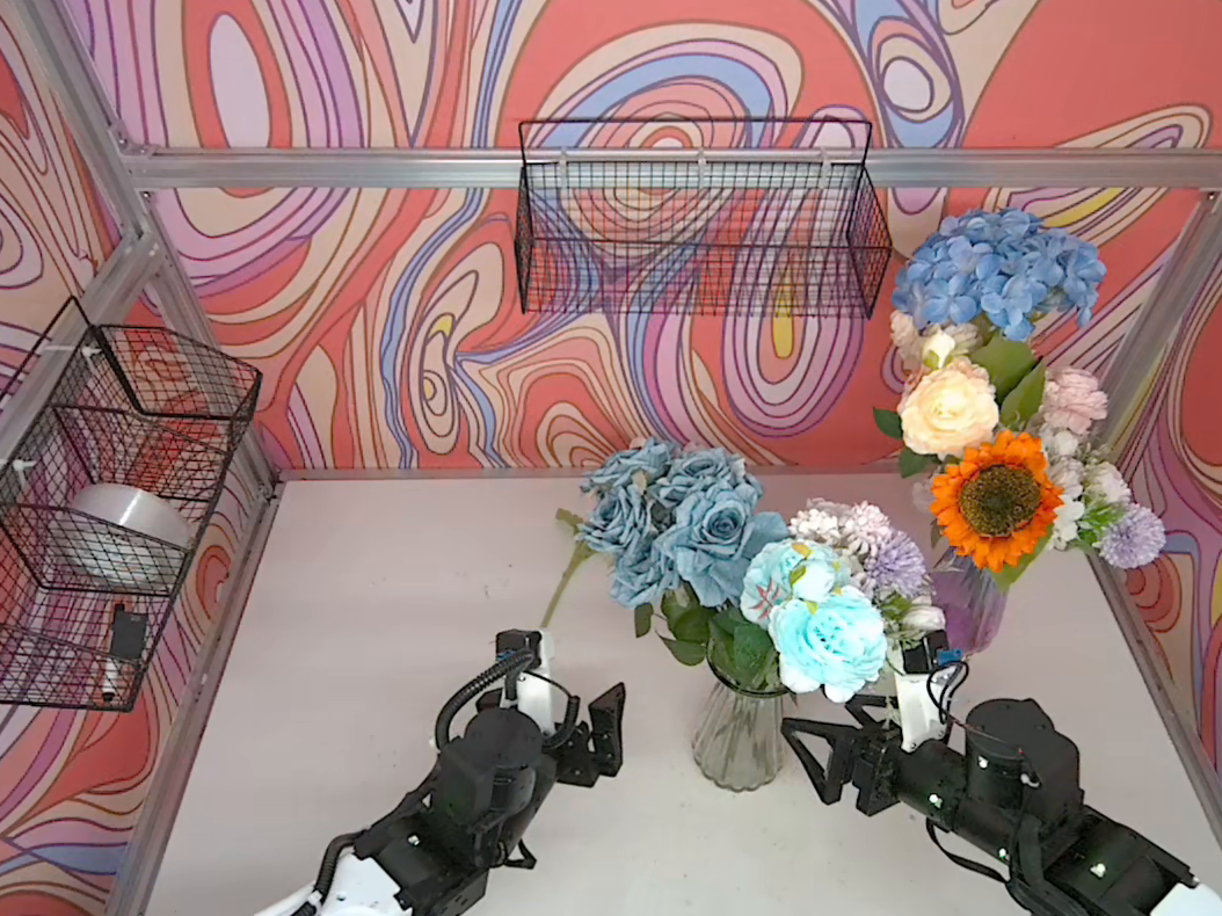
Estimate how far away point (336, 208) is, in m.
0.980
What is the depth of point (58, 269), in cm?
83.8
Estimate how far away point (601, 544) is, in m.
0.704
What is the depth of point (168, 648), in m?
1.024
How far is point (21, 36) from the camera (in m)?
0.790
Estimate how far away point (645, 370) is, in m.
1.166
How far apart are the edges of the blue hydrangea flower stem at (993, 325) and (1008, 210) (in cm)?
12.1
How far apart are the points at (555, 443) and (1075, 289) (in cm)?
70.3
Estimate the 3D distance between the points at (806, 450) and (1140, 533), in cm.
53.8
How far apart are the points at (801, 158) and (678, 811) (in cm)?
71.4
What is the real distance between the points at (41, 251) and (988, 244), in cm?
89.3
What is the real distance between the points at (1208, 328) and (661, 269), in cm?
66.5
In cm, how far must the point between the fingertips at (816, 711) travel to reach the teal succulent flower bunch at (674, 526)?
23.1
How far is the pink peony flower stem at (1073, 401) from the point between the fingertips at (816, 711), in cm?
41.7
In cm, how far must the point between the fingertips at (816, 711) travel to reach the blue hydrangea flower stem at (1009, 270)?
42.7
